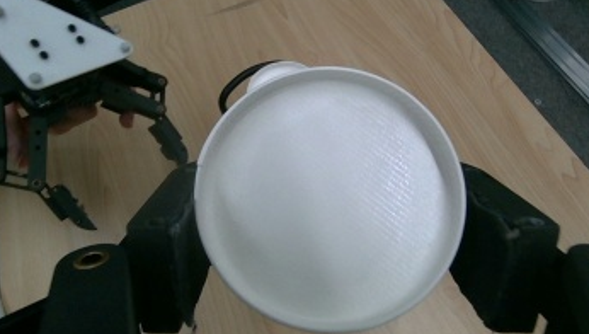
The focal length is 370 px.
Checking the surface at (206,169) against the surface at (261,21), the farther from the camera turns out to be the surface at (261,21).
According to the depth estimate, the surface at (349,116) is 83 mm from the camera.
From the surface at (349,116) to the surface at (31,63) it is 194 mm.
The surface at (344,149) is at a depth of 82 mm.
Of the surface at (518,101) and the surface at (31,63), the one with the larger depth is the surface at (518,101).
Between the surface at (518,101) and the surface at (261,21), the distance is 329 mm.
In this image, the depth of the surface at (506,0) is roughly 1292 mm.
